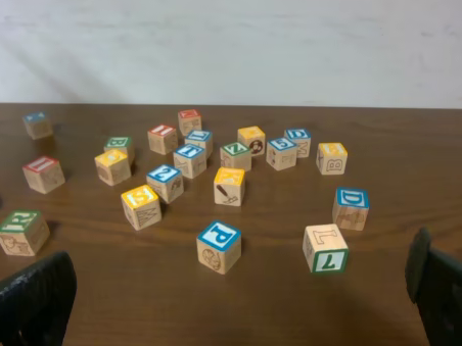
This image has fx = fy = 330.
Distance from the fingertips to the blue-faced cube @ (219, 239): twenty centimetres.
